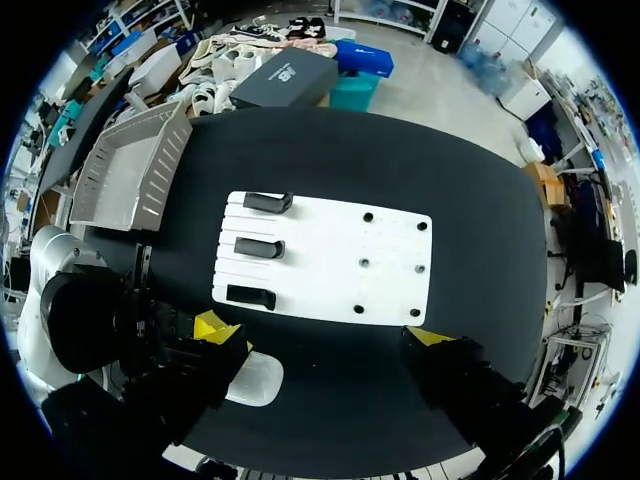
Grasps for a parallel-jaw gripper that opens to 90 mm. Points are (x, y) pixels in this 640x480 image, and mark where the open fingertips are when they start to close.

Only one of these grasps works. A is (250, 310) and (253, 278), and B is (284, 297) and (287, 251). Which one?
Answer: A

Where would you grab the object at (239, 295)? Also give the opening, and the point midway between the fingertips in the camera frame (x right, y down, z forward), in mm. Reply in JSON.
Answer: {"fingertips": [[253, 310], [256, 278]], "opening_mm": 42, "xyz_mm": [-88, 56, 254]}

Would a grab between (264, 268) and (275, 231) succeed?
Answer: Yes

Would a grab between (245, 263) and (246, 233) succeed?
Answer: Yes

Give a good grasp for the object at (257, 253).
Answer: [[260, 266], [265, 234]]

